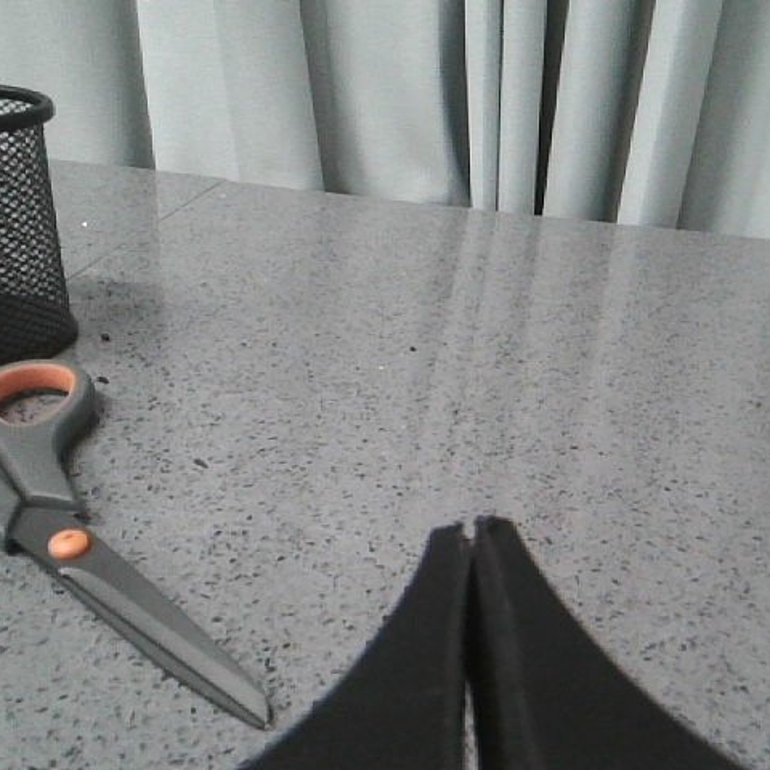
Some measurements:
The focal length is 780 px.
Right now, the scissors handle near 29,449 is 0.195 meters from the gripper tips.
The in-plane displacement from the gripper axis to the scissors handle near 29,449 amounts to 0.140 meters to the left and 0.041 meters down.
